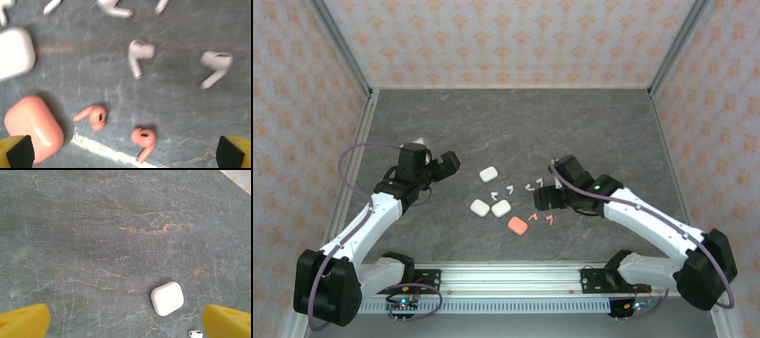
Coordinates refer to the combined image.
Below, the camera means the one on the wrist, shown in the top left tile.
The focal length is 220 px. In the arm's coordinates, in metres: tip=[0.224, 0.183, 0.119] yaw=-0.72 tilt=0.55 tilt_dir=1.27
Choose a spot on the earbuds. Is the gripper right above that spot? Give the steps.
Earbuds: at (138, 55)
Going straight down, the gripper lands at: (152, 108)
Gap right in the image: about -0.011 m
Gap up in the image: about 0.046 m
Image right, in the arm's axes = (cos(yaw), sin(yaw)) = (cos(-0.72), sin(-0.72)) = (0.752, -0.659)
Image up, in the arm's axes = (-sin(yaw), cos(yaw)) = (0.659, 0.752)
Move = gap right * image right + gap up * image up = -0.011 * (0.752, -0.659) + 0.046 * (0.659, 0.752) = (0.022, 0.042) m
New position = tip + move = (0.224, 0.183) + (0.022, 0.042) = (0.246, 0.225) m
Length of the move = sqrt(0.022^2 + 0.042^2) = 0.047 m
Lined up (within 0.02 m)? 0.047 >= 0.02, so no
